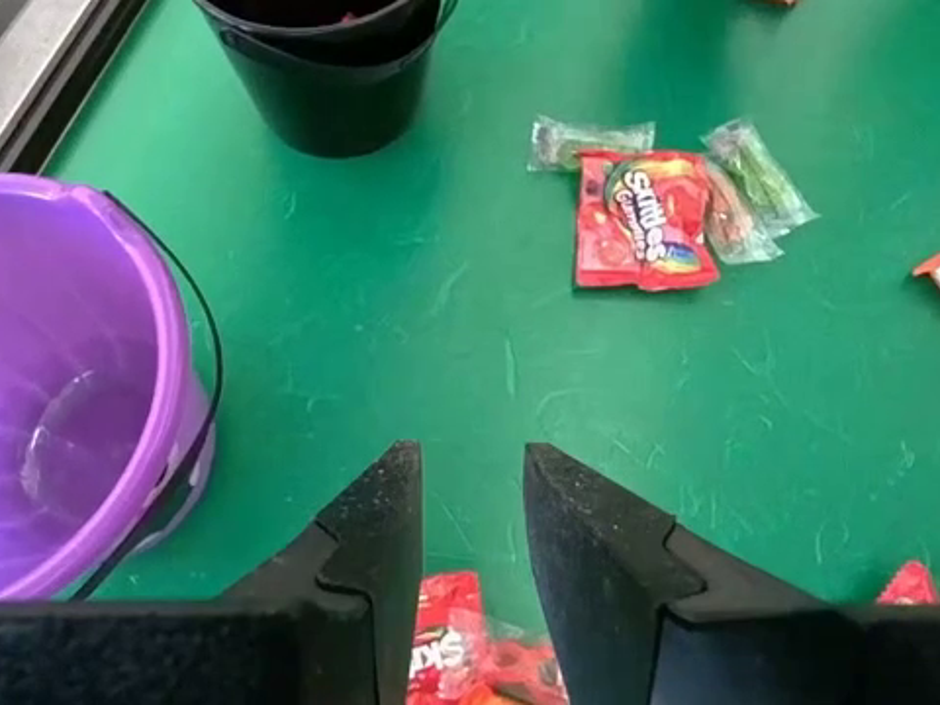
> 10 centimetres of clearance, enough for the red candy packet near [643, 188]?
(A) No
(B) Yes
(B)
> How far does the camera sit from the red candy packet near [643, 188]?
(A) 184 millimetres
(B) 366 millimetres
(B)
